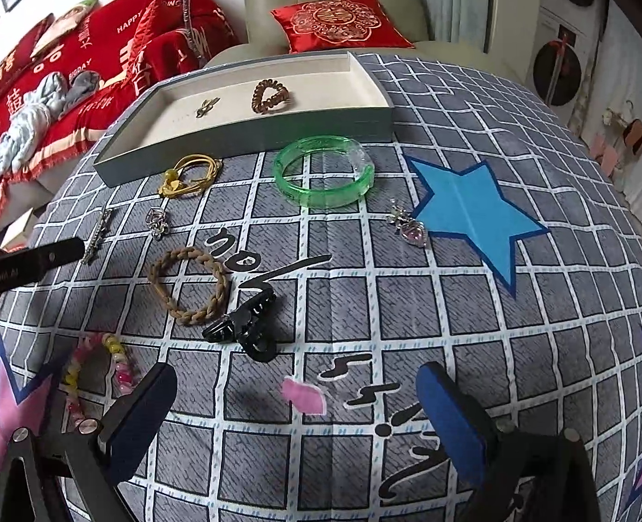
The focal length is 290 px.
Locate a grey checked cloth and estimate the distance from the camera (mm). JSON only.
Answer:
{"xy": [441, 315], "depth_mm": 144}

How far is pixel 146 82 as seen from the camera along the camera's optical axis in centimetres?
67.4

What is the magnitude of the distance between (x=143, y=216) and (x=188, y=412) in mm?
163

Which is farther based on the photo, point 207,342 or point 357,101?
point 357,101

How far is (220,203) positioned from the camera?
20.0 centimetres

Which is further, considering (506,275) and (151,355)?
(506,275)

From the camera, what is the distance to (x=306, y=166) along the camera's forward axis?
217 millimetres

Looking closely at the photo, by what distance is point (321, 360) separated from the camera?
135mm

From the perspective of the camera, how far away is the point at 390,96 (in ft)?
0.96

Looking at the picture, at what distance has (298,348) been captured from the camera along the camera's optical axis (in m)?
0.14

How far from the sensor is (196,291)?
6.26 inches

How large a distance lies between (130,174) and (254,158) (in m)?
0.13

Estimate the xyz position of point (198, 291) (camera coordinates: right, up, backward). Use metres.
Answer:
(-0.073, -0.017, -0.159)

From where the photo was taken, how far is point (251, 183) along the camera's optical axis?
8.27 inches

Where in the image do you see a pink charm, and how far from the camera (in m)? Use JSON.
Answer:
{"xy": [409, 227], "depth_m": 0.173}

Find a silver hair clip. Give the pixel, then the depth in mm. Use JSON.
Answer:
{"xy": [99, 234], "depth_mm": 193}

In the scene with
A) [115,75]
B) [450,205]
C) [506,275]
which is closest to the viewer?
[506,275]

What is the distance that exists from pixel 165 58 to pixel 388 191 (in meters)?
0.93

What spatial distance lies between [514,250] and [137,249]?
27.4 cm

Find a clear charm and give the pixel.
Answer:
[157,221]

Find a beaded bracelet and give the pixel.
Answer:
[95, 375]

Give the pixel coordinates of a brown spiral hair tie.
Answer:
[269,95]

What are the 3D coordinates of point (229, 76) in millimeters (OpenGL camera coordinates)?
(-123, 271, -333)
